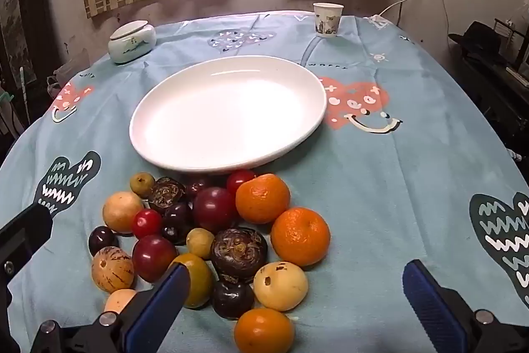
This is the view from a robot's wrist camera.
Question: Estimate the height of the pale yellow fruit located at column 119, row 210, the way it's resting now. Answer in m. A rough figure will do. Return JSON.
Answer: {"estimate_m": 0.03}

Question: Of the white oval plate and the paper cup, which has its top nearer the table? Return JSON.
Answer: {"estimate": "white oval plate"}

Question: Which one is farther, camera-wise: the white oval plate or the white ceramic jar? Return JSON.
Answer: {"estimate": "white ceramic jar"}

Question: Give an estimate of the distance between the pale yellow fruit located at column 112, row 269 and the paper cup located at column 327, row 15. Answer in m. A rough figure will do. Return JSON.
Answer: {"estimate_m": 0.61}

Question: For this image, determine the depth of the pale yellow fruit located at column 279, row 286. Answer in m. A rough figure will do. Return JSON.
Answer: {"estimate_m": 0.16}

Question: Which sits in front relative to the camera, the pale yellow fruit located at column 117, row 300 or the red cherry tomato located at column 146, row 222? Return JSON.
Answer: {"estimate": "pale yellow fruit"}

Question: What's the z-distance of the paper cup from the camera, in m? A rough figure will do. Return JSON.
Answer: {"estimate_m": 0.49}

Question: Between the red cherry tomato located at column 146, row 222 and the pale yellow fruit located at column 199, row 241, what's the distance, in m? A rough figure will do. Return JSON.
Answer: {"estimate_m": 0.05}

